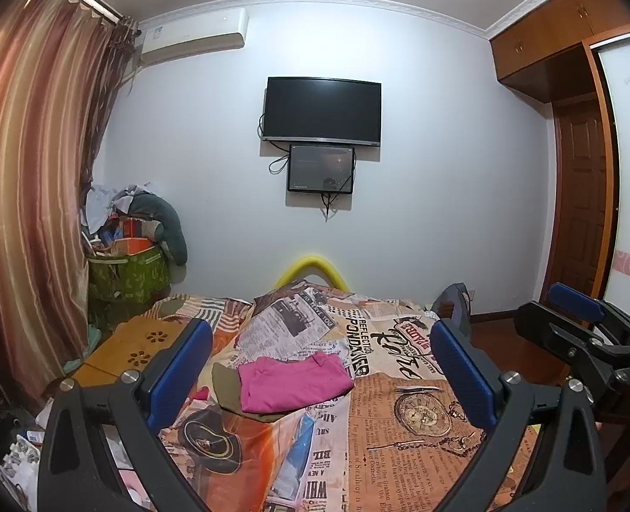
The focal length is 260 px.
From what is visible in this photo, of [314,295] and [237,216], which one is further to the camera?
[237,216]

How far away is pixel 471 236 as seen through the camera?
1749 millimetres

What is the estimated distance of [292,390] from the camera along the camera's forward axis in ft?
1.78

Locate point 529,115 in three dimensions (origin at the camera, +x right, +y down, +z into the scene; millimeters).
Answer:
(1909, -1239, 1502)

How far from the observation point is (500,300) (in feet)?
6.23

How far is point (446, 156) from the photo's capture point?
1605 millimetres

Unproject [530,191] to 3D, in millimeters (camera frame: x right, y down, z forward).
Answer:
(1876, -547, 1669)

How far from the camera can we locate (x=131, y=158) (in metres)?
1.55

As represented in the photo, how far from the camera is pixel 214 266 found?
5.726 feet

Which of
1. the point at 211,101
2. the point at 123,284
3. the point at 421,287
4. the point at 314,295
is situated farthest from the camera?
the point at 421,287

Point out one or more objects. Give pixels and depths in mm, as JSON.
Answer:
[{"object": "olive-green folded garment", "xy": [226, 383], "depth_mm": 562}, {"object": "TV", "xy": [322, 111], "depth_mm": 1458}, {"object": "newspaper-print cover", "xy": [406, 424], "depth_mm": 407}, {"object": "wooden lap desk", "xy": [136, 347], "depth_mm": 682}]

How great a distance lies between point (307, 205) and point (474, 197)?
4.083 feet

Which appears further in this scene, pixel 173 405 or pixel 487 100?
pixel 487 100

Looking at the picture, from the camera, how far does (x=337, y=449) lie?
1.130ft

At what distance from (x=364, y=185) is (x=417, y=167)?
0.40 meters

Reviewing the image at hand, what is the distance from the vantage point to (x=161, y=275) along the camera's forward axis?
5.138 feet

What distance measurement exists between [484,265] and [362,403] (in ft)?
6.11

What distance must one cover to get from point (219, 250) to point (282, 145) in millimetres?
818
